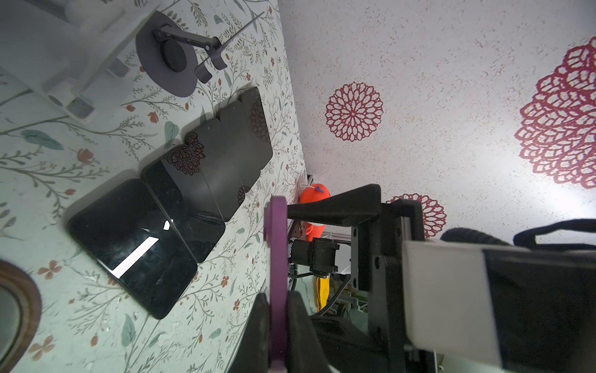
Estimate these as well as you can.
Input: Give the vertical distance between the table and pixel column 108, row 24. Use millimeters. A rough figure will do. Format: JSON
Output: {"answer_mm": 90}
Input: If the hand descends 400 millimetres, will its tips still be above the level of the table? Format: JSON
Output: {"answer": false}
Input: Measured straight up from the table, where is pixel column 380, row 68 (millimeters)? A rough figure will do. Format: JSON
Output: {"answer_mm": 237}
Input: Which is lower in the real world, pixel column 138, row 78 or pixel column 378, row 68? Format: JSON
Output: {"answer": "pixel column 138, row 78"}
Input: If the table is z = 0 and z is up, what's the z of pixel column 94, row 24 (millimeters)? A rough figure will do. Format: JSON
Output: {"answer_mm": 85}
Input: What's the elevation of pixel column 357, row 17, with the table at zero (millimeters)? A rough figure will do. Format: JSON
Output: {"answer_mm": 181}
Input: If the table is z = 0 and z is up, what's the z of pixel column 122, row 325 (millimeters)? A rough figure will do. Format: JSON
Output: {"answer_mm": 0}
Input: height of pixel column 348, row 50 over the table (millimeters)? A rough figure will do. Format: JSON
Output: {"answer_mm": 154}
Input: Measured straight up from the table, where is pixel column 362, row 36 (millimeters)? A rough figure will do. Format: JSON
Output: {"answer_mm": 191}
